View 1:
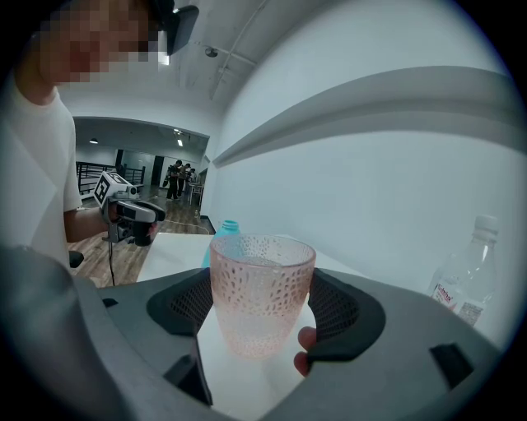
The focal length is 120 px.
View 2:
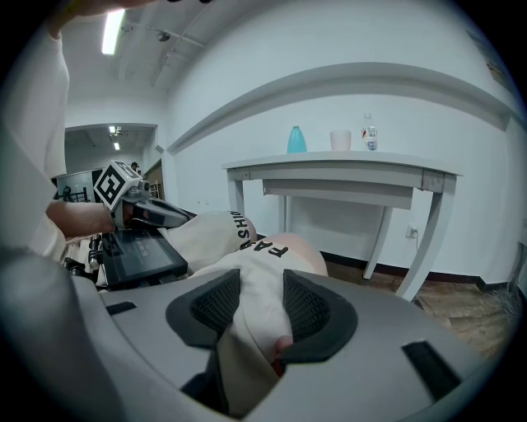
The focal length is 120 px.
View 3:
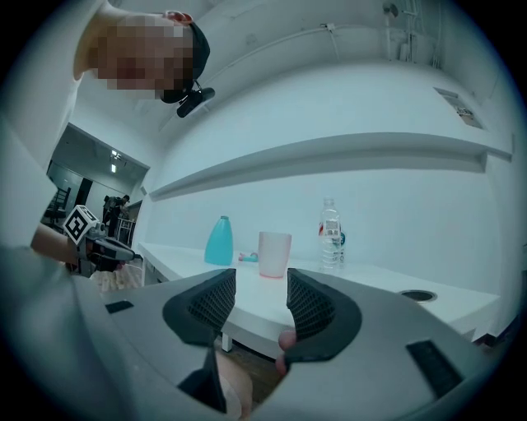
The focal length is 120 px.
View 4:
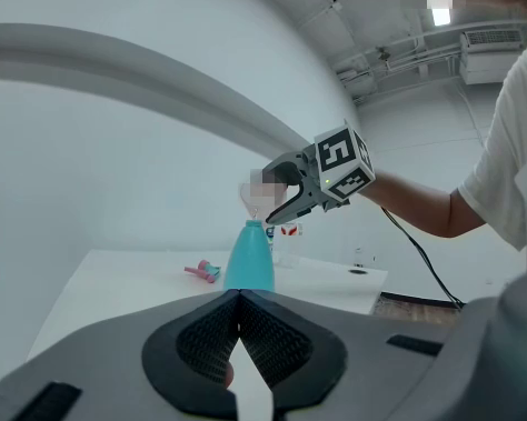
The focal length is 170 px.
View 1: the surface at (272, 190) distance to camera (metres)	0.96
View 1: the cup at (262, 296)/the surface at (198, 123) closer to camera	cup at (262, 296)
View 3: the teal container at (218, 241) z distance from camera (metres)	0.33
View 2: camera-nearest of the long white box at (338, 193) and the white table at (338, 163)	white table
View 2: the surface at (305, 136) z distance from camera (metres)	0.87
